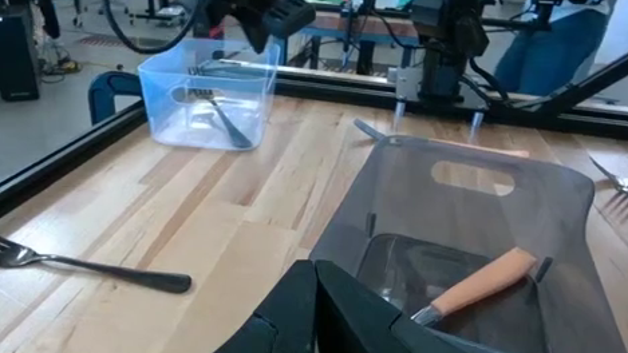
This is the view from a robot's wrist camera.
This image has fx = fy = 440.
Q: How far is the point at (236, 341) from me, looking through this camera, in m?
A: 0.062 m
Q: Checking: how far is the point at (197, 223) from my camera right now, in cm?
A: 34.6 cm
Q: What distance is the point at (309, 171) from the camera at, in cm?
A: 45.0 cm
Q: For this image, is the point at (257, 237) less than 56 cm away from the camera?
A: yes
